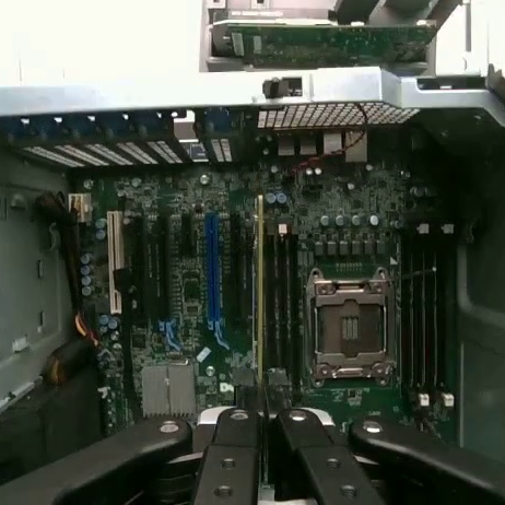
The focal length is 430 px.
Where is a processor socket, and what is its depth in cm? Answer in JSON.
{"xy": [350, 335], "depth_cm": 36.6}
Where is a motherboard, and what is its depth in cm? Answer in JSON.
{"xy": [306, 272], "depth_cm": 36.7}
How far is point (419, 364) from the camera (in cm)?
36.6
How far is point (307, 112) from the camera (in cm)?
28.9
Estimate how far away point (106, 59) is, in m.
0.379
